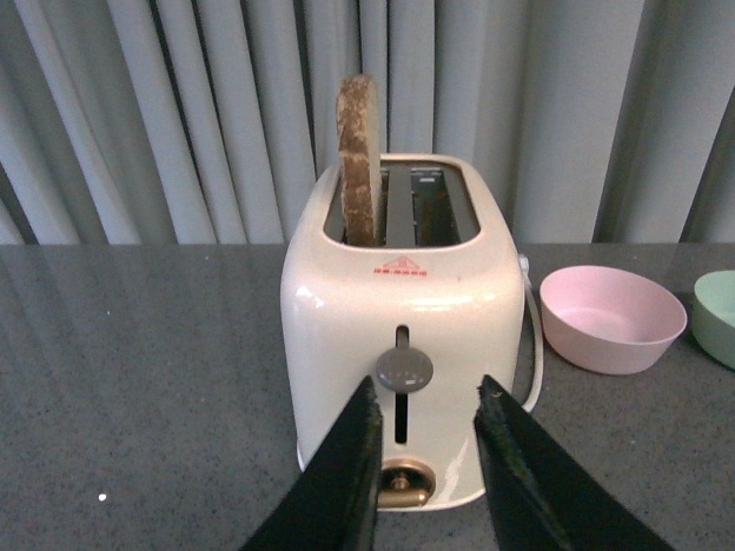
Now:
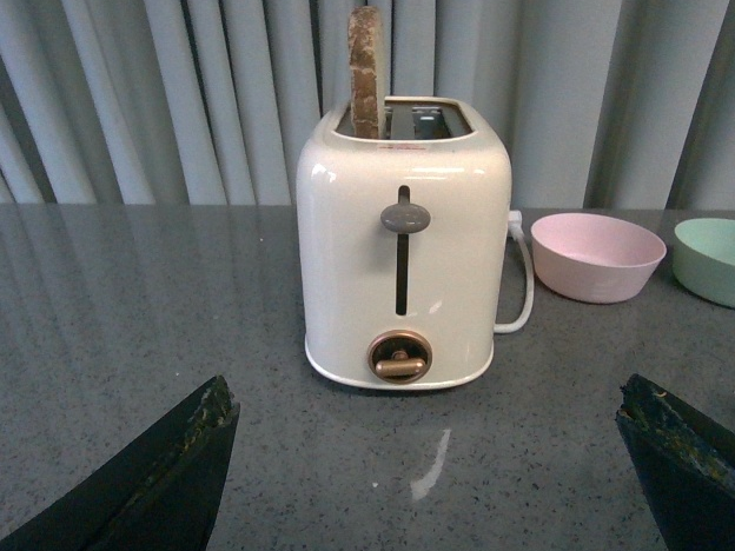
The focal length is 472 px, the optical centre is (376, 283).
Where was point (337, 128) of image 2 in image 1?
[326, 221]
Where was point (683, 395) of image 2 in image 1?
[710, 503]
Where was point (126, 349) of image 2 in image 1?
[105, 445]
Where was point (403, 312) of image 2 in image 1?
[403, 442]
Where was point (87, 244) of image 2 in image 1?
[68, 299]
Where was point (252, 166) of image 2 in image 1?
[241, 204]
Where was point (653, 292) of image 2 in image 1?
[670, 357]
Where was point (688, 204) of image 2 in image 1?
[703, 235]
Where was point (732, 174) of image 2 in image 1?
out of view
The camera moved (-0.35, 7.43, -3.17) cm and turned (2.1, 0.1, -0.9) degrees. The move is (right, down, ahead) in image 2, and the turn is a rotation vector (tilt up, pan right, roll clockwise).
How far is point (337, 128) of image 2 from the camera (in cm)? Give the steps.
In image 1: (326, 221)
Lens distortion: small
Corrected for the turn = (326, 221) rotated by (-2.1, -0.1, 0.9) degrees = (326, 238)
Disparity in y = 238 - 128 = 110 px
Pixels from centre = 238 - 283 = -45 px
Depth = (focal length * move down - pixels from centre * move ahead) / disparity = (472 * 7.43 - (-45) * (-3.17)) / 110 = (3506.96 - 142.65) / 110 = 3364.31 / 110 = 30.6 cm
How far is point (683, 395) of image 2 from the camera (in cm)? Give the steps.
In image 1: (710, 503)
Lens distortion: small
Corrected for the turn = (710, 503) rotated by (-2.1, -0.1, 0.9) degrees = (711, 529)
Disparity in y = 529 - 395 = 134 px
Pixels from centre = 529 - 283 = 246 px
Depth = (focal length * move down - pixels from centre * move ahead) / disparity = (472 * 7.43 - 246 * (-3.17)) / 134 = (3506.96 - (-779.82)) / 134 = 4286.78 / 134 = 32.0 cm
